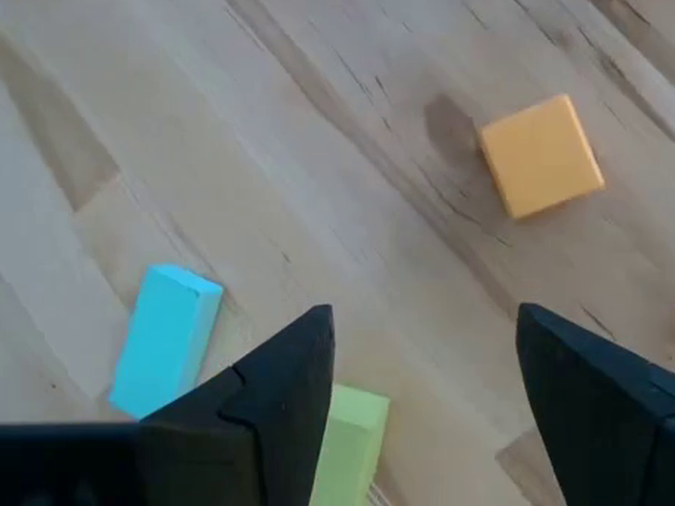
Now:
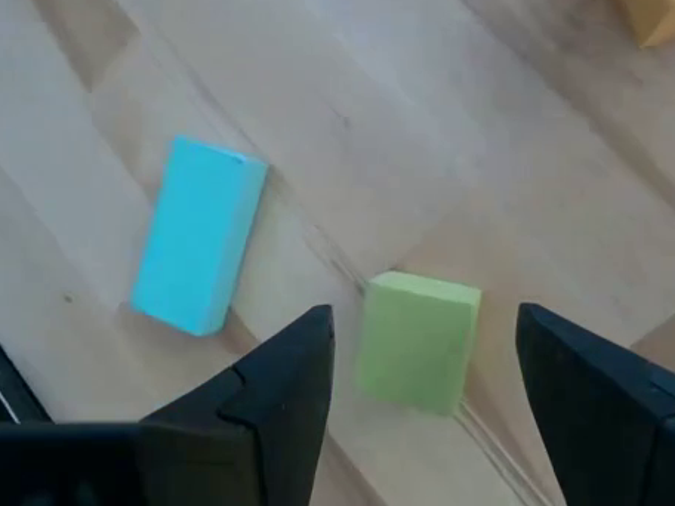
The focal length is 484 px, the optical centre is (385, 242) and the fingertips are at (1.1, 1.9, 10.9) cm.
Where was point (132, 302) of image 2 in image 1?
[109, 391]
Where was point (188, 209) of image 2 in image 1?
[157, 325]
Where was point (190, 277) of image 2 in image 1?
[158, 378]
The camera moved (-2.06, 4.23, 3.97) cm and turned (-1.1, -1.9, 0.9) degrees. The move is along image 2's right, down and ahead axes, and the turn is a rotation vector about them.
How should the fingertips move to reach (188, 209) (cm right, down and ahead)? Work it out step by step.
Same point in image 1: (157, 325)
Lens distortion: small
Corrected for the turn = (157, 325) rotated by (1.1, 1.9, -0.9) degrees = (178, 318)
Shift in y = 318 - 209 = 109 px
Pixels from centre = 318 - 242 = 76 px
Depth = (focal length · move down - pixels from centre · move ahead) / shift = (484 · 4.23 - 76 · 3.97) / 109 = (2047.32 - 301.72) / 109 = 1745.6 / 109 = 16.0 cm
Right of the camera = (x - centre x) · depth / focal length = (188 - 385) · 16.0 / 484 = -6.5 cm
Down from the camera = (y - centre y) · depth / focal length = (209 - 242) · 16.0 / 484 = -1.1 cm
Offset = (right, down, depth) - fingertips = (-6.5, -1.1, 16.0) - (1.1, 1.9, 10.9) = (-7.6, -3.0, 5.1) cm
Between the fingers? no
